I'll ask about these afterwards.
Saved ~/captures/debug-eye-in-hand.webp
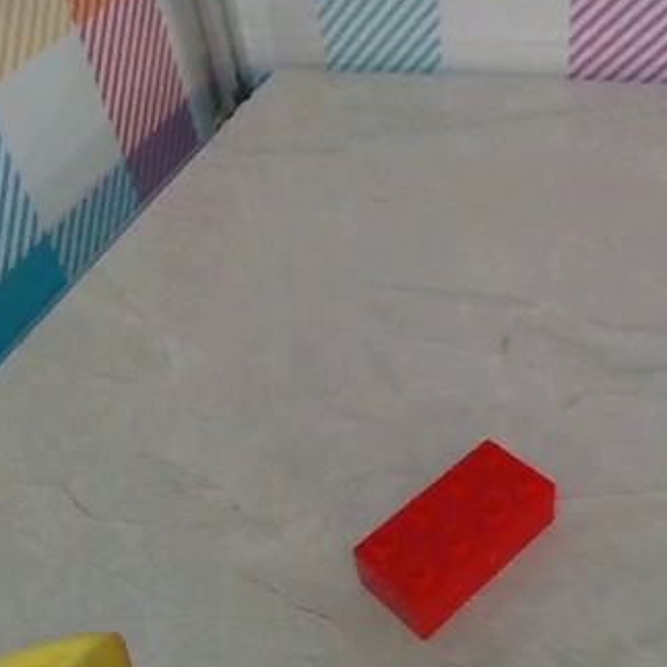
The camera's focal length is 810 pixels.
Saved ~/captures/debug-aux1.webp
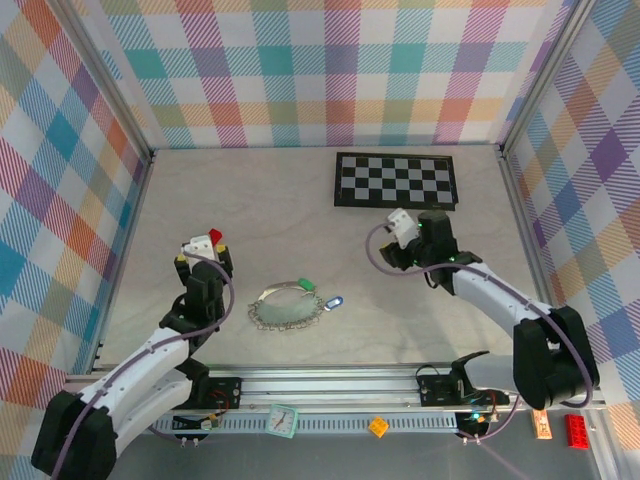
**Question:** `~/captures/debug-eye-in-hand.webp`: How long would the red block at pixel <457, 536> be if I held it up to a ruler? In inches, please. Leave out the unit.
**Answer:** 2.5

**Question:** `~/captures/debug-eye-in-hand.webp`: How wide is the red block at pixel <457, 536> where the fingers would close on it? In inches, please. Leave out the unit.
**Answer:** 1.4

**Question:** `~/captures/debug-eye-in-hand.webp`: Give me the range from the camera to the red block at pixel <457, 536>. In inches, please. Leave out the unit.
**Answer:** 9.9

